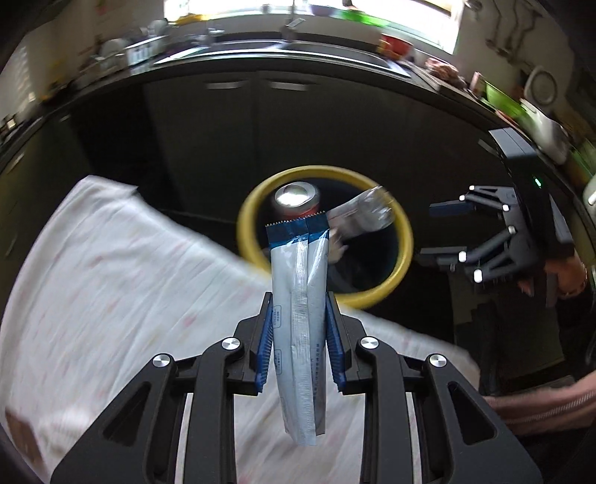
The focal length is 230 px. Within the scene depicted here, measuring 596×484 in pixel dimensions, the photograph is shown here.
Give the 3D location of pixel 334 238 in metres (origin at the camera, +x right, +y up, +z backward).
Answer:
(0.055, 0.010, -0.320)

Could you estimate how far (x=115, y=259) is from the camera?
0.620 feet

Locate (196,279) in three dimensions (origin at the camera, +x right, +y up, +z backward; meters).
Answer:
(-0.087, -0.030, -0.189)

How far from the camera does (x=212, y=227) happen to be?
3.377 ft

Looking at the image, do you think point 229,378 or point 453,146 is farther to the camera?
point 453,146

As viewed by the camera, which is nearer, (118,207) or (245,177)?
(118,207)

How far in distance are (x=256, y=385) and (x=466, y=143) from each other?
0.734m

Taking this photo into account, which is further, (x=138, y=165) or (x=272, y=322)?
(x=138, y=165)

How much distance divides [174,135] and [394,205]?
73.4cm

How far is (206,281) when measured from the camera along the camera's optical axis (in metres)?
0.189

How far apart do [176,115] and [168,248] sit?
623mm

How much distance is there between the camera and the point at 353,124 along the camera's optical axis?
1.771ft

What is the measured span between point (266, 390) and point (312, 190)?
272 millimetres

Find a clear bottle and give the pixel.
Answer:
(367,216)

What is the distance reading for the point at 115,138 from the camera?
26.04 inches

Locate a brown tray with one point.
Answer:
[19,436]

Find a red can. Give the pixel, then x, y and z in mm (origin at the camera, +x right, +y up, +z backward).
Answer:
(296, 199), at (2, 65, -322)

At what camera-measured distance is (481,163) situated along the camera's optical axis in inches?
19.79

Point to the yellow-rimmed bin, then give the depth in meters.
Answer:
[404,238], 0.292 meters

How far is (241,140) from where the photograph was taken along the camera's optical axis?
2.120ft

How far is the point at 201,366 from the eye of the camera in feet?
0.206
